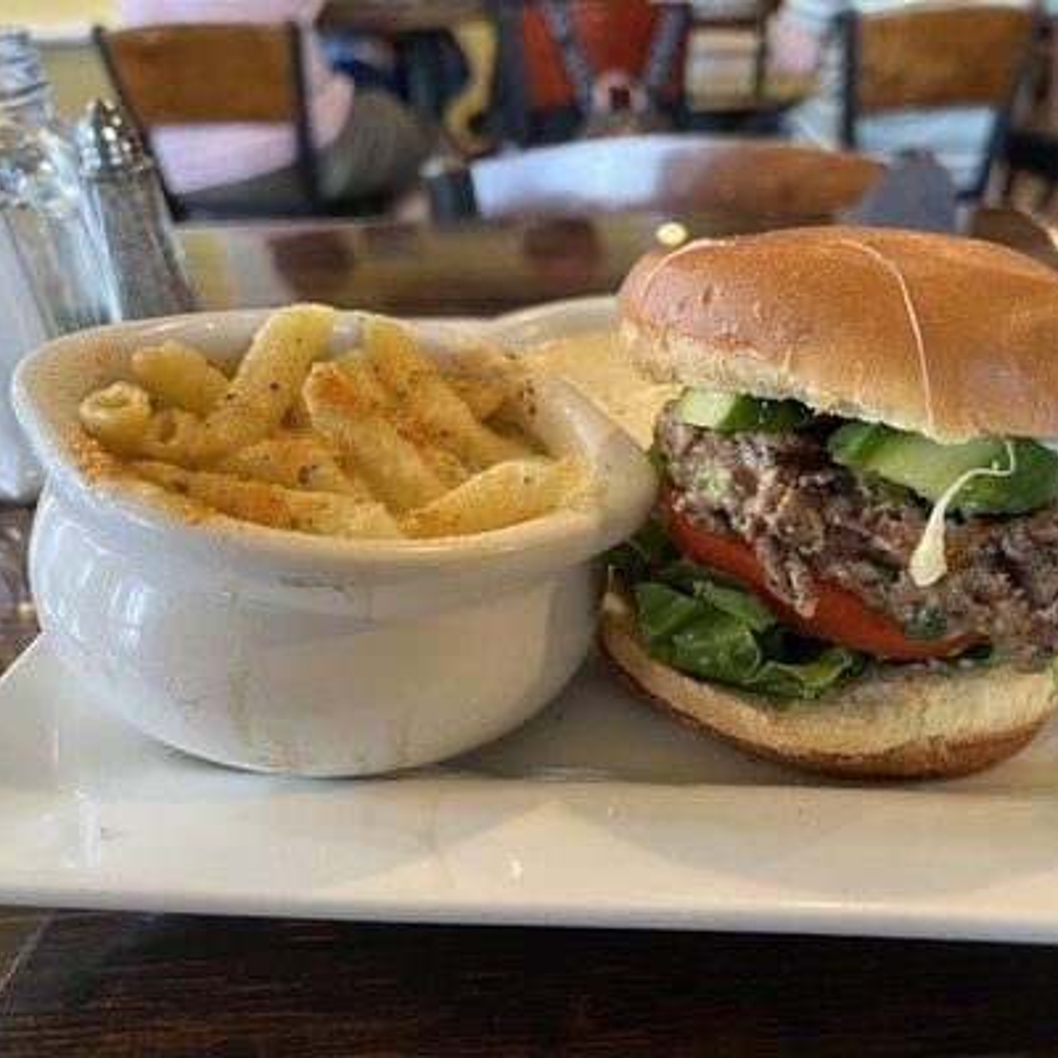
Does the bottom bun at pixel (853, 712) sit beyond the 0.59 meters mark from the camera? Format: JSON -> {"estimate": false}
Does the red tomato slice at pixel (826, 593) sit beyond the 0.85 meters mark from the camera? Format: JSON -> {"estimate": false}
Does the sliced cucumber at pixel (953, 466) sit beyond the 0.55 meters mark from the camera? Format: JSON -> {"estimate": false}
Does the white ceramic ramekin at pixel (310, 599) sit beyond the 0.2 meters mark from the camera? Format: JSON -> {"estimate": true}
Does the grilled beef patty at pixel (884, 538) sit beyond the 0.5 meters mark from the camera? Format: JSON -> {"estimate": false}
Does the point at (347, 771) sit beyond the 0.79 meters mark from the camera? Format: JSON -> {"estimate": false}
